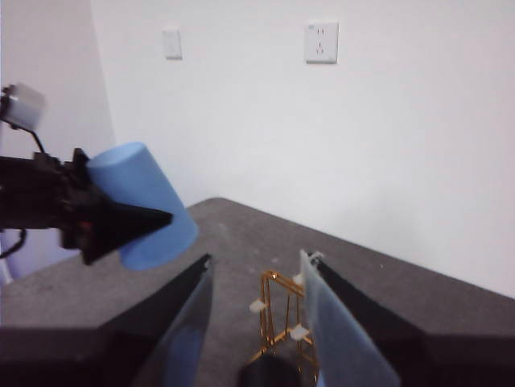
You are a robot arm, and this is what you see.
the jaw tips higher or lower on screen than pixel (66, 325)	Higher.
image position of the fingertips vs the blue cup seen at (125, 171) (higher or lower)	Lower.
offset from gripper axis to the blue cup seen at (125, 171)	Left 13cm, down 4cm.
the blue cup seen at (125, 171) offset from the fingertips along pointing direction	22cm.
